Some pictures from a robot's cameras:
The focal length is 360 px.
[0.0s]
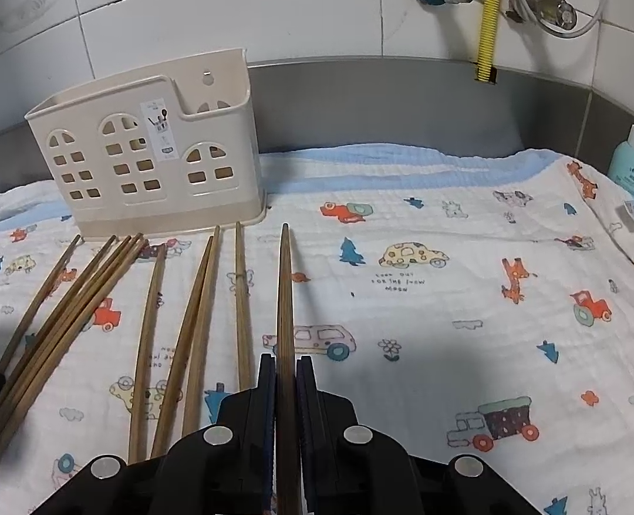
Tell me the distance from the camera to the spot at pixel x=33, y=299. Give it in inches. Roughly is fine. 10 inches
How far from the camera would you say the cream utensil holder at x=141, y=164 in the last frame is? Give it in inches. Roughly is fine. 10 inches
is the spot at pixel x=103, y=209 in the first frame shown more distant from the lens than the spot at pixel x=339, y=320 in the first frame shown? Yes
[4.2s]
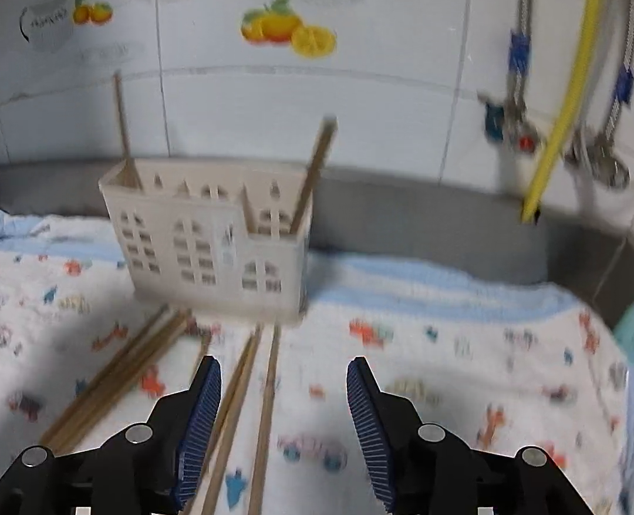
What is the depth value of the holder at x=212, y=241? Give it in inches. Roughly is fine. 12 inches
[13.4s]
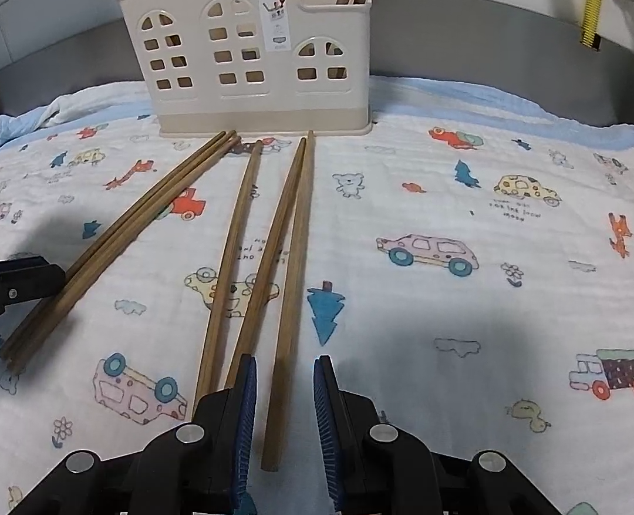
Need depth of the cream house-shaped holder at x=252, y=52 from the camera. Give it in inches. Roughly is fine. 9 inches
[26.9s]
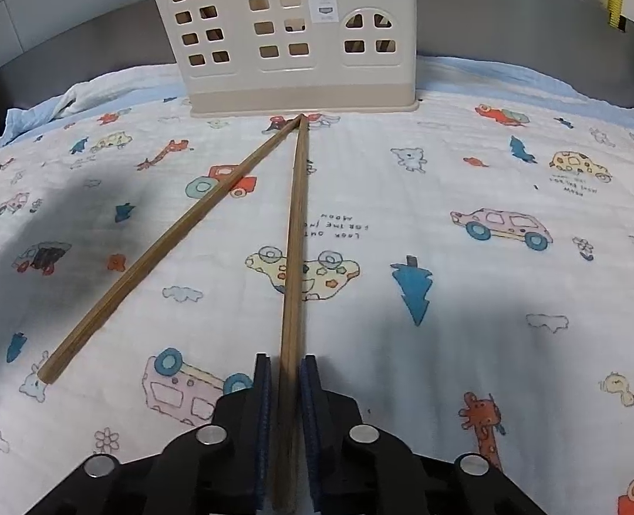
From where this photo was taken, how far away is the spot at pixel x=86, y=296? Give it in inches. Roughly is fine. 6 inches
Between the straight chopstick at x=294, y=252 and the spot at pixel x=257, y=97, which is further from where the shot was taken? The spot at pixel x=257, y=97
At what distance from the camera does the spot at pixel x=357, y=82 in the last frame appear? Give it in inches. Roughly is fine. 10 inches
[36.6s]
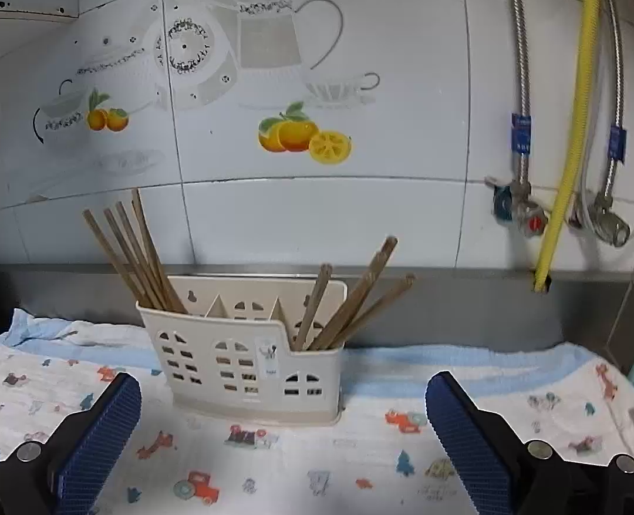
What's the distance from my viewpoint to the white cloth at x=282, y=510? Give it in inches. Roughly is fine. 10 inches
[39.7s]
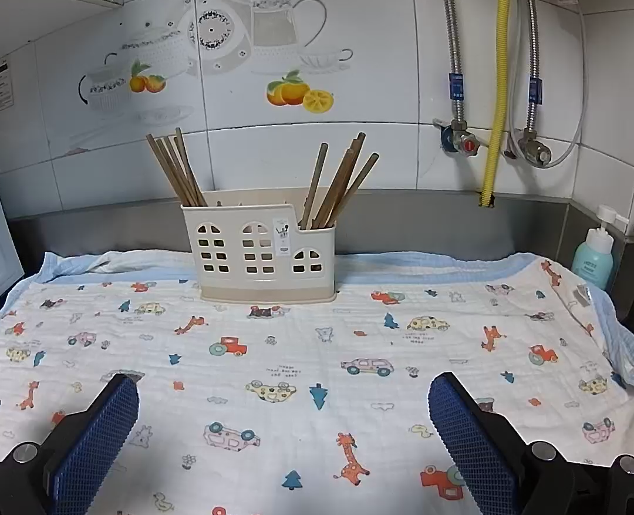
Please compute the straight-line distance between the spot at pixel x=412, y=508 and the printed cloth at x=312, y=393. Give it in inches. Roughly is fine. 6 inches
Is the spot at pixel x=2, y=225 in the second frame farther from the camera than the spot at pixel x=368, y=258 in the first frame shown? Yes
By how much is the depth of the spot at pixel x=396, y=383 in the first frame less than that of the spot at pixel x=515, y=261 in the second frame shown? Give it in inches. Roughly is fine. 9 inches
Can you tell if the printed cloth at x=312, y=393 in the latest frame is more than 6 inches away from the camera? Yes
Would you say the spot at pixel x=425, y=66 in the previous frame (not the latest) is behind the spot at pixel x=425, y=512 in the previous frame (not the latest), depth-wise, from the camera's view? Yes
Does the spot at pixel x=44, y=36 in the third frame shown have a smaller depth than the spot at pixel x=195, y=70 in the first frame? No
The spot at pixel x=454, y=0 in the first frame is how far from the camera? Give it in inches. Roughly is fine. 10 inches
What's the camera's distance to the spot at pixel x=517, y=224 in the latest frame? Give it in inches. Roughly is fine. 22 inches
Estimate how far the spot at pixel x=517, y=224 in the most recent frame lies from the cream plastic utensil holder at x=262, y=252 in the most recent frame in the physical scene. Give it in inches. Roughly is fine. 17 inches
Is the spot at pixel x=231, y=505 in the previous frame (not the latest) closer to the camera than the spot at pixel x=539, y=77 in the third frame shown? Yes
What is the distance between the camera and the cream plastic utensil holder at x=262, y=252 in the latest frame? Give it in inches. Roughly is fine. 18 inches
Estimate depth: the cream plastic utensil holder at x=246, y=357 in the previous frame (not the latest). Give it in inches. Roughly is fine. 12 inches
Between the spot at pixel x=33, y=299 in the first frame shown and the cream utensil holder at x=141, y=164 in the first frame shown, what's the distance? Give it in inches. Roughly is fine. 6 inches
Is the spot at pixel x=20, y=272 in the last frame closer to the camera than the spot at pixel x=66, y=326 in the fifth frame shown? No
